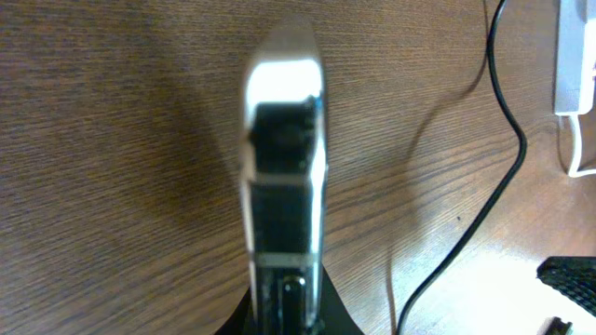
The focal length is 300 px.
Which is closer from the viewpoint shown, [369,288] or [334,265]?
[334,265]

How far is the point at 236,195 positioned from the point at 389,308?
0.481 ft

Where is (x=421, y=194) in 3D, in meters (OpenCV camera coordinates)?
(0.089, 0.019, 0.220)

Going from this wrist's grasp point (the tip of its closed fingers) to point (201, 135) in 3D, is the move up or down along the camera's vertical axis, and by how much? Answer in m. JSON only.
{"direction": "up", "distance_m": 0.047}

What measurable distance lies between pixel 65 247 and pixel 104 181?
24 millimetres

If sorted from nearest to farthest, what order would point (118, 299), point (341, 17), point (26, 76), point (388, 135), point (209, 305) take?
point (26, 76) → point (118, 299) → point (209, 305) → point (341, 17) → point (388, 135)

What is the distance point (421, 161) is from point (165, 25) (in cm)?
17.9

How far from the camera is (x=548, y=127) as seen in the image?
1.217ft

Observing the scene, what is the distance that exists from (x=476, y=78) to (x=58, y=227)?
29.1 cm

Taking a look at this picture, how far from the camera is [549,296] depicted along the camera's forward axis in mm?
456

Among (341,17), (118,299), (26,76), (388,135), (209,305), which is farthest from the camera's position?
(388,135)

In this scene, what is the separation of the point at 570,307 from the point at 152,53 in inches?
29.52

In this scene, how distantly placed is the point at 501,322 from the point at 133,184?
1.359 feet

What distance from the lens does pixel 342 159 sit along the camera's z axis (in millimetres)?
170

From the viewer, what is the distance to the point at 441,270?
24.8 centimetres

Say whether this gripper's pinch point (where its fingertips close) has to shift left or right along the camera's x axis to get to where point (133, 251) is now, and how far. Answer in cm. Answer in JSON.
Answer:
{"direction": "left", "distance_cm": 6.0}

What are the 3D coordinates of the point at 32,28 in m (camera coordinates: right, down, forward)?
(-0.080, -0.042, 0.090)

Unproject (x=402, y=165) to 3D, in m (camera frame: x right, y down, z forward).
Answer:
(0.070, -0.002, 0.203)

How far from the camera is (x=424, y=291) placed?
23.6 centimetres

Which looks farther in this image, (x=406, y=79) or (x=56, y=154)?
(x=406, y=79)

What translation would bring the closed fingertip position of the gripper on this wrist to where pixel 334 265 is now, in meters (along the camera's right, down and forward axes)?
(0.022, 0.023, 0.079)

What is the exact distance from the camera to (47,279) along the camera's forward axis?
97 mm

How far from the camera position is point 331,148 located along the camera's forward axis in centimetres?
16.4

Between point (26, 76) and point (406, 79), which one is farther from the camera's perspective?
point (406, 79)

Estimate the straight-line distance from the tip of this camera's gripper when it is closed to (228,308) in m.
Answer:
0.060

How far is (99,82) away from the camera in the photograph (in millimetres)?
100

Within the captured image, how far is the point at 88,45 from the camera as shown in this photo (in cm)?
9.8
